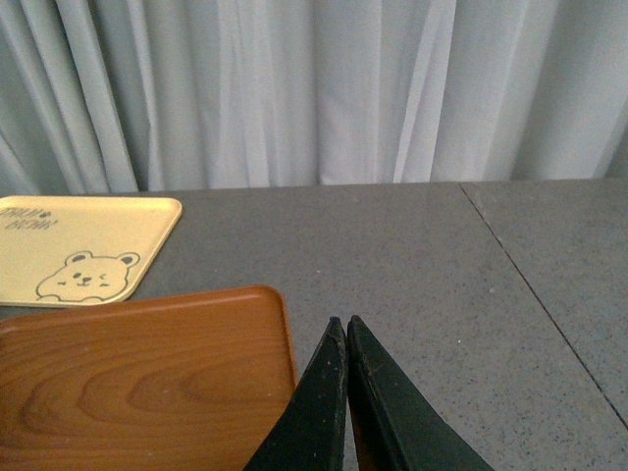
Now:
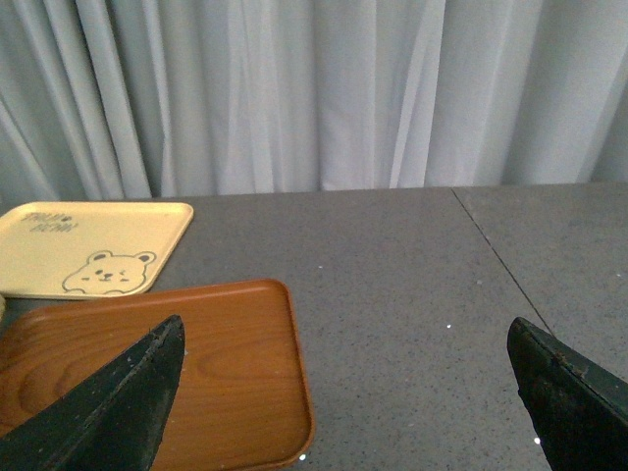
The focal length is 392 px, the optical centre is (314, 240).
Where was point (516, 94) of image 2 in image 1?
[532, 83]
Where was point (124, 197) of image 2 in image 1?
[108, 191]
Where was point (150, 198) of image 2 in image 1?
[136, 192]
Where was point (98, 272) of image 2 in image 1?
[76, 275]
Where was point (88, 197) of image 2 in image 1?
[70, 191]
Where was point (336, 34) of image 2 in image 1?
[337, 14]
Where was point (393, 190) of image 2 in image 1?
[398, 185]
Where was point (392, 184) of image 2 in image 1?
[395, 179]
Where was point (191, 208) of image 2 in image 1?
[180, 204]
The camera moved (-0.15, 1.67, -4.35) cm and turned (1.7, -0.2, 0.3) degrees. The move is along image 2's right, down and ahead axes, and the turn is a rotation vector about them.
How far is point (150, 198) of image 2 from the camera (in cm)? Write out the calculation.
Match in image 1: (136, 192)
Lens distortion: small
With the camera's turn undone = (136, 192) rotated by (-1.7, 0.2, -0.3) degrees = (138, 205)
Shift in x = 138 - 150 = -12 px
Pixels from centre = 138 - 314 = -176 px
Depth = (focal length * move right - pixels from centre * move ahead) / shift = (392 * (-0.15) - (-176) * (-4.35)) / (-12) = (-58.8 - 765.6) / (-12) = -824.4 / (-12) = 68.7 cm
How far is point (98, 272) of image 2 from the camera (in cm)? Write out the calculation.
Match in image 1: (76, 275)
Lens distortion: small
With the camera's turn undone = (76, 275) rotated by (-1.7, 0.2, -0.3) degrees = (77, 288)
Shift in x = 77 - 98 = -21 px
Pixels from centre = 77 - 314 = -237 px
Depth = (focal length * move right - pixels from centre * move ahead) / shift = (392 * (-0.15) - (-237) * (-4.35)) / (-21) = (-58.8 - 1030.95) / (-21) = -1089.75 / (-21) = 51.9 cm
